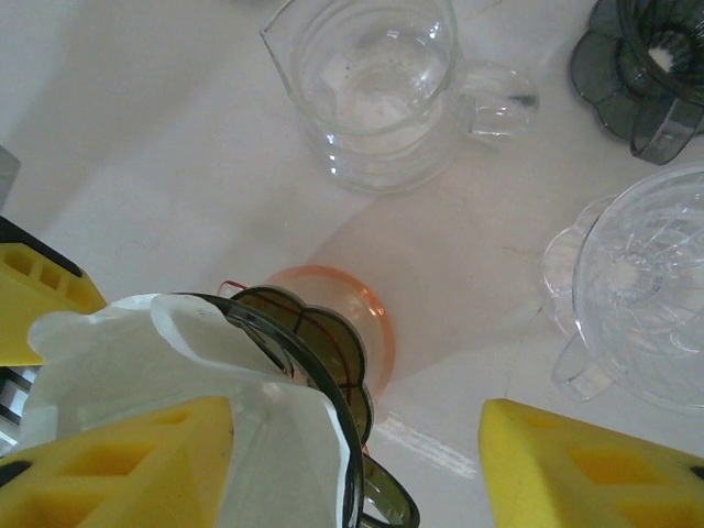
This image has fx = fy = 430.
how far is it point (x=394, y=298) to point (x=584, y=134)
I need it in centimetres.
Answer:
15.2
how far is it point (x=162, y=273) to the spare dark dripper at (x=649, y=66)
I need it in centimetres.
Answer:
30.5
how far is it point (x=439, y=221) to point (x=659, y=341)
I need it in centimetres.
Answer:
14.8
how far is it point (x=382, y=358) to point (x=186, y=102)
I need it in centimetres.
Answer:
22.2
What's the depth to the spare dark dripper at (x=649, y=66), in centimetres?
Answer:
18.0
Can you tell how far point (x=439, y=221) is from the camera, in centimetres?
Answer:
27.4
